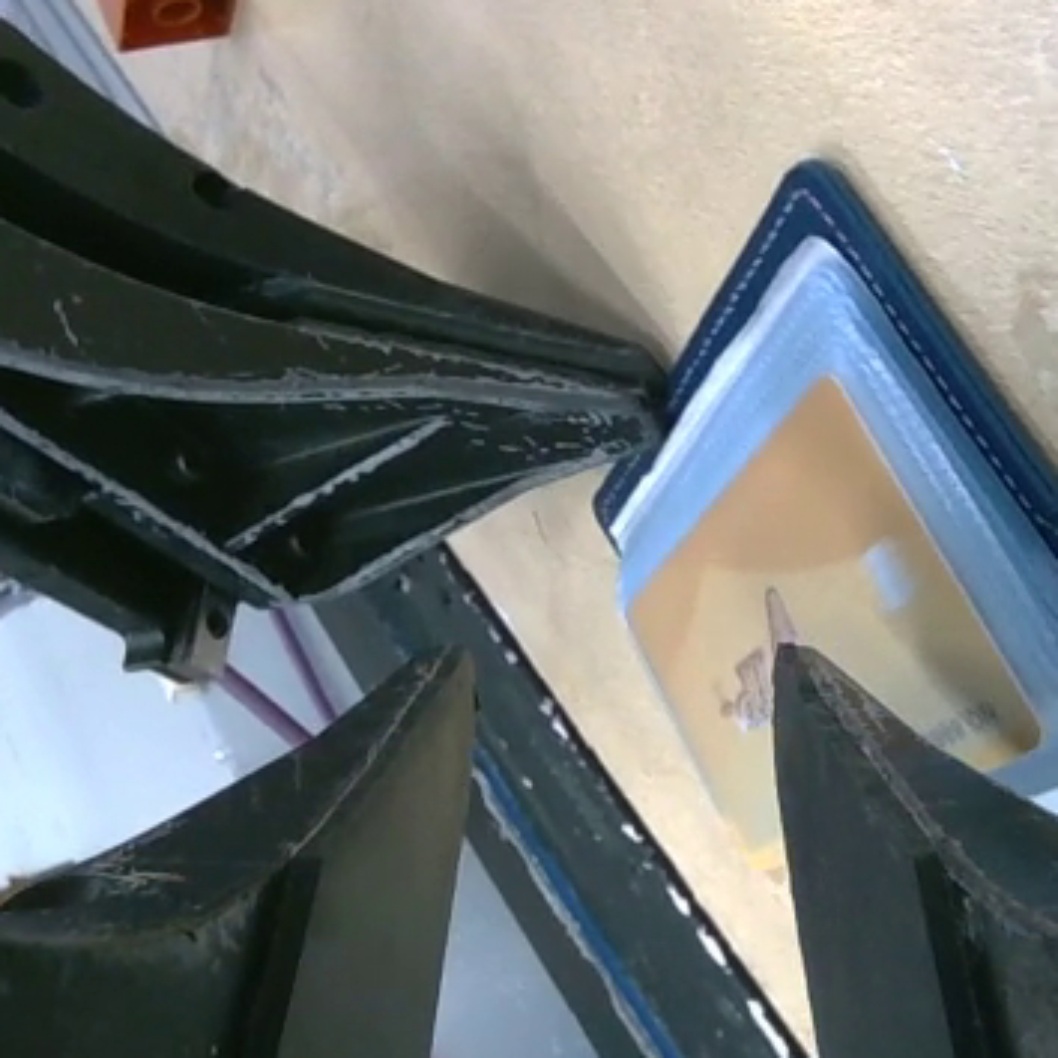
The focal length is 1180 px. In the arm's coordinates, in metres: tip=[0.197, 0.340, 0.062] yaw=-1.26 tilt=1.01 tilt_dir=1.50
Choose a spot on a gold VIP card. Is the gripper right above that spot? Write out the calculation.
Gold VIP card: at (814, 554)
Spot straight below the gripper: (821, 584)
Error right in the image ≈ -0.002 m
Error up in the image ≈ 0.004 m
Image right, in the arm's axes = (cos(yaw), sin(yaw)) = (cos(-1.26), sin(-1.26)) = (0.306, -0.952)
Image up, in the arm's axes = (-sin(yaw), cos(yaw)) = (0.952, 0.306)
Move = error right × image right + error up × image up = -0.002 × (0.306, -0.952) + 0.004 × (0.952, 0.306) = (0.003, 0.003) m
New position = tip + move = (0.197, 0.340) + (0.003, 0.003) = (0.200, 0.343) m
Distance to move = √(0.003² + 0.003²) = 0.004 m
Lined up (within 0.02 m)? 0.004 < 0.02, so yes
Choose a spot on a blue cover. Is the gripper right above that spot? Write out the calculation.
Blue cover: at (814, 204)
Spot straight below the gripper: (821, 584)
Error right in the image ≈ -0.019 m
Error up in the image ≈ 0.047 m
Image right, in the arm's axes = (cos(yaw), sin(yaw)) = (cos(-1.26), sin(-1.26)) = (0.306, -0.952)
Image up, in the arm's axes = (-sin(yaw), cos(yaw)) = (0.952, 0.306)
Move = error right × image right + error up × image up = -0.019 × (0.306, -0.952) + 0.047 × (0.952, 0.306) = (0.039, 0.032) m
New position = tip + move = (0.197, 0.340) + (0.039, 0.032) = (0.236, 0.372) m
Distance to move = √(0.039² + 0.032²) = 0.050 m
Lined up (within 0.02 m)? 0.050 ≥ 0.02, so no
